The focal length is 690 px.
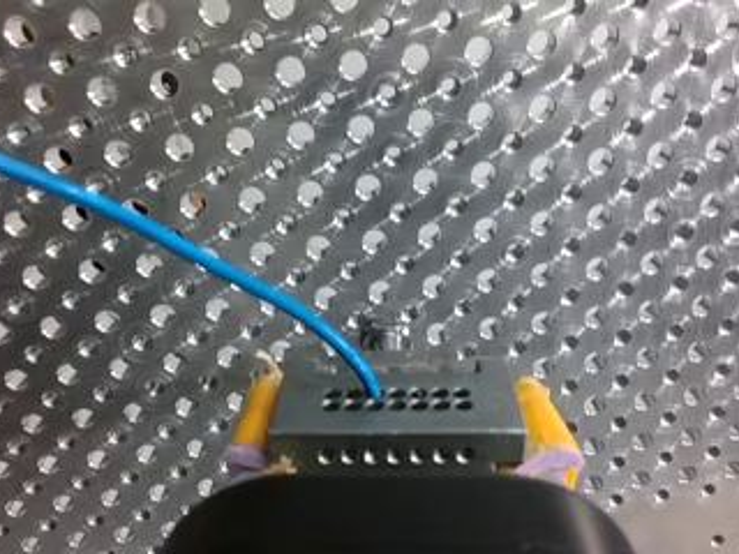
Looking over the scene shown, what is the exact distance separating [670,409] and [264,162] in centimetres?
18.2

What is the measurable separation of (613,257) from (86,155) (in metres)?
0.181

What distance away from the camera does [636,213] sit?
0.238 metres

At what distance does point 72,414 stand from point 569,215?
198mm

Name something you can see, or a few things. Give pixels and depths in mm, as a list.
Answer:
- grey connector (396, 400): 117 mm
- perforated worktop (647, 174): 233 mm

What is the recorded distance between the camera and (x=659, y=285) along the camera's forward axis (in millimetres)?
249

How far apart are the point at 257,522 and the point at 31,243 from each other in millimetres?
189

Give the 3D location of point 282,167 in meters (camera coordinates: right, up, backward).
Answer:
(-0.029, 0.036, -0.233)

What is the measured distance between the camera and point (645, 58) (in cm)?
21.9

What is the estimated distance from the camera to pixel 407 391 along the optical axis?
11.9cm

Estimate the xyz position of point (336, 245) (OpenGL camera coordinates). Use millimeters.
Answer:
(-12, 11, -242)

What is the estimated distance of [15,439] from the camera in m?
0.273

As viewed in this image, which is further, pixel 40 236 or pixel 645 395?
pixel 645 395

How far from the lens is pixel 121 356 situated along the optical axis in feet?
0.848

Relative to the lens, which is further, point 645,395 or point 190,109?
point 645,395

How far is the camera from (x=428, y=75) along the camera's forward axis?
0.220 m

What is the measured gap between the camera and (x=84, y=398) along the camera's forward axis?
265mm

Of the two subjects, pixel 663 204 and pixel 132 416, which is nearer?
pixel 663 204
